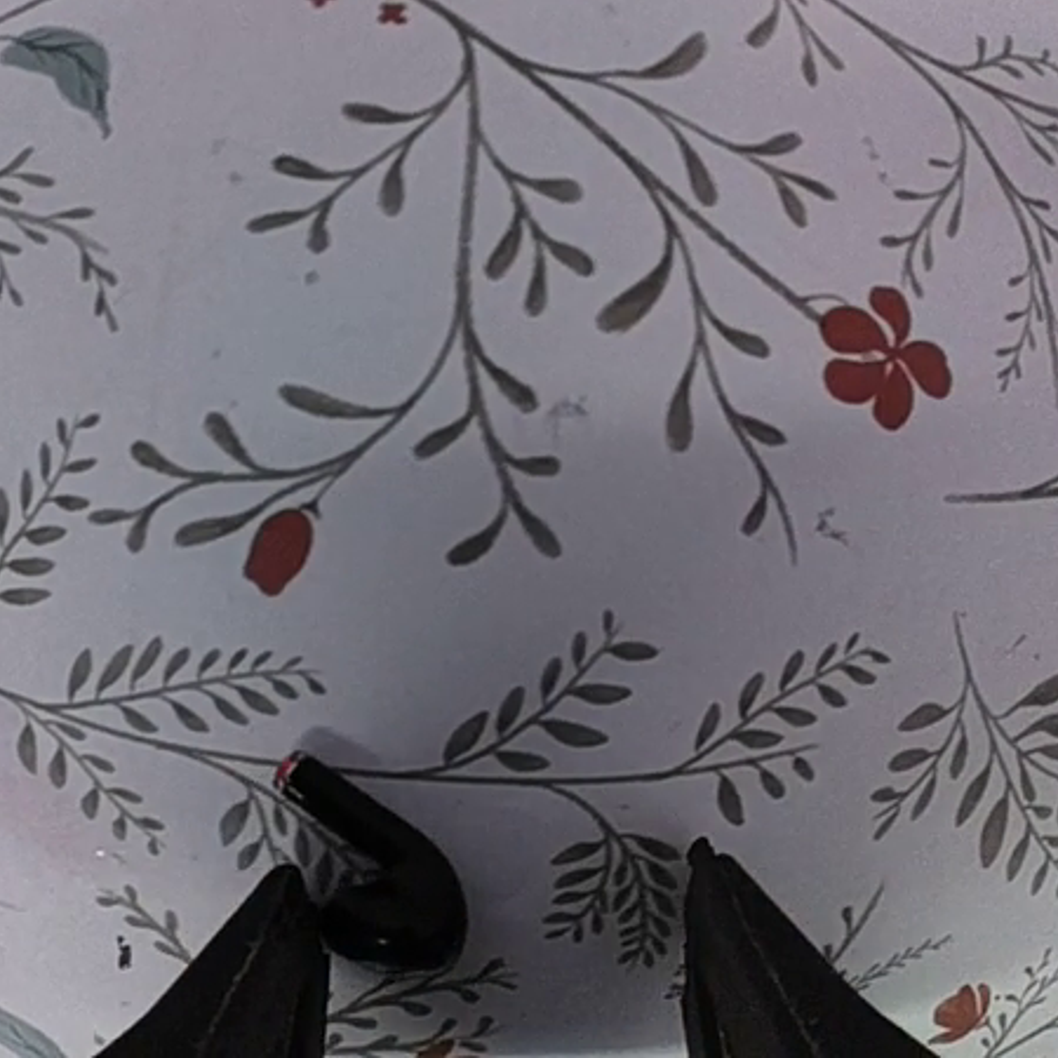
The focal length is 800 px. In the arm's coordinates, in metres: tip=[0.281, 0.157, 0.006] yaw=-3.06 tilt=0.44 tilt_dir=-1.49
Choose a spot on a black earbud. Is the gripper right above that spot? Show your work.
Black earbud: pixel (403, 918)
Spot straight below the gripper: (502, 895)
Offset right in the image ≈ -0.013 m
Offset up in the image ≈ -0.002 m
Image right, in the arm's axes = (cos(yaw), sin(yaw)) = (cos(-3.06), sin(-3.06)) = (-0.997, -0.082)
Image up, in the arm's axes = (-sin(yaw), cos(yaw)) = (0.082, -0.997)
Move = offset right × image right + offset up × image up = -0.013 × (-0.997, -0.082) + (-0.002) × (0.082, -0.997) = (0.013, 0.003) m
Target = tip + move = (0.281, 0.157) + (0.013, 0.003) = (0.294, 0.160) m
Length of the move = √(0.013² + 0.003²) = 0.013 m
Lined up (within 0.02 m)? 0.013 < 0.02, so yes
